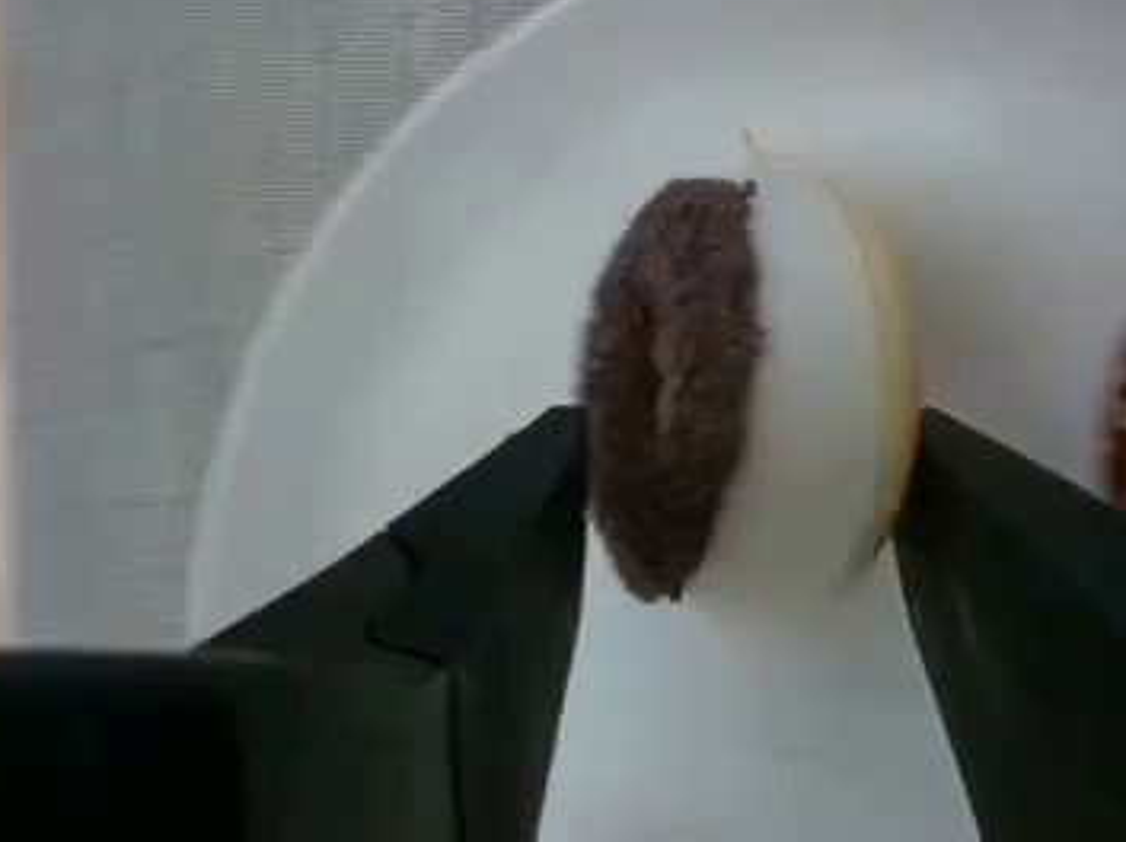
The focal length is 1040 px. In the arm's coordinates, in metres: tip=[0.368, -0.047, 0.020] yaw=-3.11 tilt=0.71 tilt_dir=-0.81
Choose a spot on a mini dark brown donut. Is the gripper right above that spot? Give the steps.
Mini dark brown donut: at (735, 377)
Going straight down, the gripper lands at: (724, 459)
Gap right in the picture ≈ 0.011 m
Gap up in the picture ≈ 0.008 m
Picture right, in the arm's axes = (cos(yaw), sin(yaw)) = (cos(-3.11), sin(-3.11)) = (-1.000, -0.032)
Picture up, in the arm's axes = (-sin(yaw), cos(yaw)) = (0.032, -1.000)
Move = gap right × picture right + gap up × picture up = 0.011 × (-1.000, -0.032) + 0.008 × (0.032, -1.000) = (-0.011, -0.008) m
New position = tip + move = (0.368, -0.047) + (-0.011, -0.008) = (0.357, -0.055) m
Distance to move = √((-0.011)² + (-0.008)²) = 0.014 m
Lined up (within 0.02 m)? 0.014 < 0.02, so yes
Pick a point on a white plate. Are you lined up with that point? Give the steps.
White plate: at (397, 330)
Going straight down, the gripper lands at: (724, 459)
Gap right in the picture ≈ -0.055 m
Gap up in the picture ≈ 0.019 m
Picture right, in the arm's axes = (cos(yaw), sin(yaw)) = (cos(-3.11), sin(-3.11)) = (-1.000, -0.032)
Picture up, in the arm's axes = (-sin(yaw), cos(yaw)) = (0.032, -1.000)
Move = gap right × picture right + gap up × picture up = -0.055 × (-1.000, -0.032) + 0.019 × (0.032, -1.000) = (0.056, -0.017) m
New position = tip + move = (0.368, -0.047) + (0.056, -0.017) = (0.424, -0.064) m
Distance to move = √(0.056² + (-0.017)²) = 0.059 m
Lined up (within 0.02 m)? 0.059 ≥ 0.02, so no
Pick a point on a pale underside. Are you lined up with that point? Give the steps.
Pale underside: at (872, 397)
Going straight down, the gripper lands at: (724, 459)
Gap right in the picture ≈ 0.020 m
Gap up in the picture ≈ 0.006 m
Picture right, in the arm's axes = (cos(yaw), sin(yaw)) = (cos(-3.11), sin(-3.11)) = (-1.000, -0.032)
Picture up, in the arm's axes = (-sin(yaw), cos(yaw)) = (0.032, -1.000)
Move = gap right × picture right + gap up × picture up = 0.020 × (-1.000, -0.032) + 0.006 × (0.032, -1.000) = (-0.020, -0.007) m
New position = tip + move = (0.368, -0.047) + (-0.020, -0.007) = (0.348, -0.054) m
Distance to move = √((-0.020)² + (-0.007)²) = 0.021 m
Lined up (within 0.02 m)? 0.021 ≥ 0.02, so no
